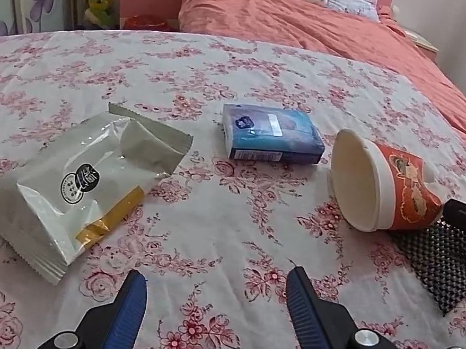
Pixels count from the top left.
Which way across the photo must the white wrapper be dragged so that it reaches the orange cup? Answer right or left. right
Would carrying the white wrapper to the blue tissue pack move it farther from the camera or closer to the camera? farther
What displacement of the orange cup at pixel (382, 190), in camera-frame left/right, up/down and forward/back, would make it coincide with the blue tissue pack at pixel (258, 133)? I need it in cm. 7.0 centimetres to the left, 4.3 centimetres up, 5.3 centimetres forward
